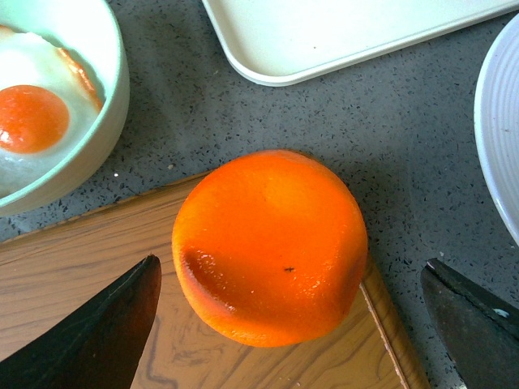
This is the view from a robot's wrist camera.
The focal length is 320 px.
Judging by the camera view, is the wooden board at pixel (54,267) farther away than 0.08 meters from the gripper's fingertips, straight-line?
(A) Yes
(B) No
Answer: A
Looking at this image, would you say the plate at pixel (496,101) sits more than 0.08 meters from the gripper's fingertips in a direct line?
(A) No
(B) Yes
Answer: B
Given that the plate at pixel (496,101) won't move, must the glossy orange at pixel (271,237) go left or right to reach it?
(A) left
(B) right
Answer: B
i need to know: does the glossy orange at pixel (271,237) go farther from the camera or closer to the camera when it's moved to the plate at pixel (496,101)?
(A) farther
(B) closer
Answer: A
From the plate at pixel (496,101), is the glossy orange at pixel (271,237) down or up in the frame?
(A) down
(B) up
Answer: A
